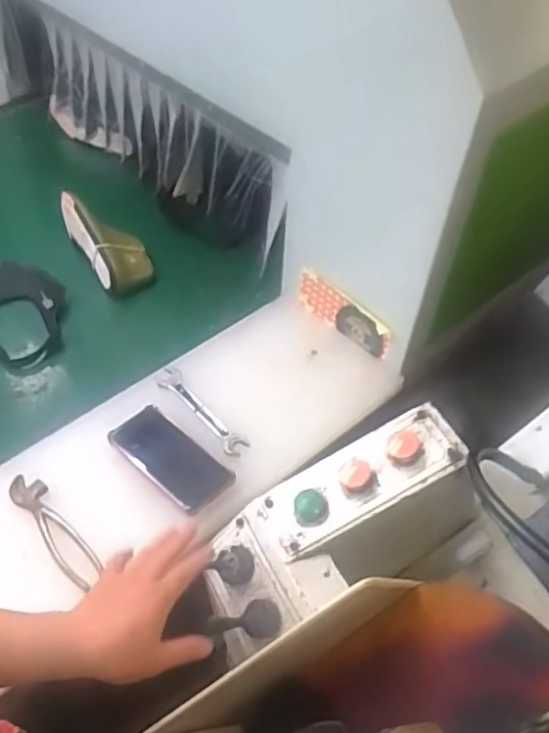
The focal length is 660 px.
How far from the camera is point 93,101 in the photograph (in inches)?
47.56

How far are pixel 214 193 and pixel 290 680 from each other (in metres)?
0.752

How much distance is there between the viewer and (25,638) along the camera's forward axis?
509 mm

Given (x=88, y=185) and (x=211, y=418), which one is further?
(x=88, y=185)

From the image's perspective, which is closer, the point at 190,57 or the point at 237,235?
the point at 237,235

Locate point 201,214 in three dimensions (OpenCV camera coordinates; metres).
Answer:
(-0.131, -0.254, 1.176)

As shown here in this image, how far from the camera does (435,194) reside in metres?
1.216

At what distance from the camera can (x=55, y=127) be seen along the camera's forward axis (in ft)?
4.652

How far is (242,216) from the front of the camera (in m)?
1.095

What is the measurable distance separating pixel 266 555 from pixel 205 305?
490mm

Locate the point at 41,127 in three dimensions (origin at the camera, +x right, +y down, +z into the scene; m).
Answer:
(-0.493, -0.491, 1.433)

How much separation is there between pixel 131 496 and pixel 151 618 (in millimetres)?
238

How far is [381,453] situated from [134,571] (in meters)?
0.297

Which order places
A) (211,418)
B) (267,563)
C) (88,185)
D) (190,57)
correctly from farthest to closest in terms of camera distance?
(190,57)
(88,185)
(211,418)
(267,563)

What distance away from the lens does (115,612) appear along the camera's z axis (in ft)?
1.811

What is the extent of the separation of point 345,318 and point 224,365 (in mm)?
186

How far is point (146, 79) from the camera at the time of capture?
1063mm

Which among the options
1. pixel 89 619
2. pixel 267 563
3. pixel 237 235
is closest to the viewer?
pixel 89 619

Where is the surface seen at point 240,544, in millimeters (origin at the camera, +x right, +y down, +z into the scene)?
(-40, 207, 734)

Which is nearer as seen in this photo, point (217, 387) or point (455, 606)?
point (455, 606)

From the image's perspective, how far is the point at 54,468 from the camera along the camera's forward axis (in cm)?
79.0

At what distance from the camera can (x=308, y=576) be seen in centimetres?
67.8

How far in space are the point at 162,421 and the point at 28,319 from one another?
1.132ft
